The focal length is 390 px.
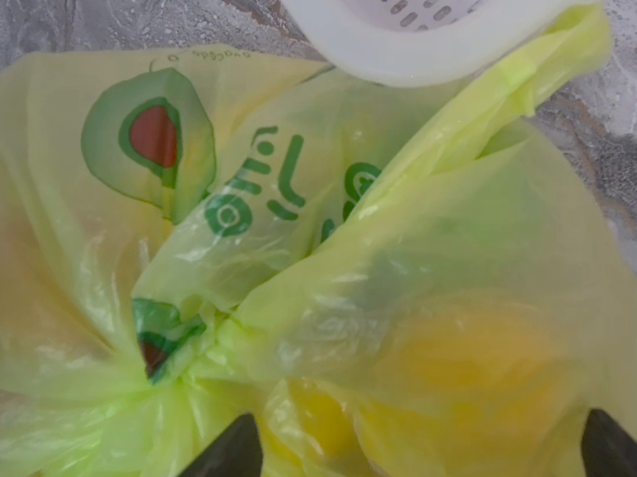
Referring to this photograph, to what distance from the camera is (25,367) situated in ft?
0.443

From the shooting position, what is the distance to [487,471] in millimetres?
96

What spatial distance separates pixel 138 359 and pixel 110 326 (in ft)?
0.039

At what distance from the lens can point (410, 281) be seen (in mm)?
100

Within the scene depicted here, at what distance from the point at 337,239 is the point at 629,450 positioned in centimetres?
8.2

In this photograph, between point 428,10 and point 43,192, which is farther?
point 428,10

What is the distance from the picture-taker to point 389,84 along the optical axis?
0.100m

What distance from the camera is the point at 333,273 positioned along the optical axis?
0.106 m

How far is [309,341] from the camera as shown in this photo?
0.356 ft

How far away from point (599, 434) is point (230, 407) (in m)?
0.102

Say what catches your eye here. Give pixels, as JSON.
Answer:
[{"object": "fruit", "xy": [460, 353]}]

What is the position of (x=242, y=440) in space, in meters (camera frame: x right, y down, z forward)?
(-0.015, 0.042, 0.098)

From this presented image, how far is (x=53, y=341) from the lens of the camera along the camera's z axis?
13.3cm

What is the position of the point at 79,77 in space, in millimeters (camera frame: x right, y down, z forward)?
(-70, -47, 140)

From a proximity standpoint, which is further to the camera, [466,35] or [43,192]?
[43,192]

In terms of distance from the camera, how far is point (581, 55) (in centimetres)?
8.6

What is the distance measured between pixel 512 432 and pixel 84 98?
149 mm

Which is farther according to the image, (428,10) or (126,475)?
(428,10)
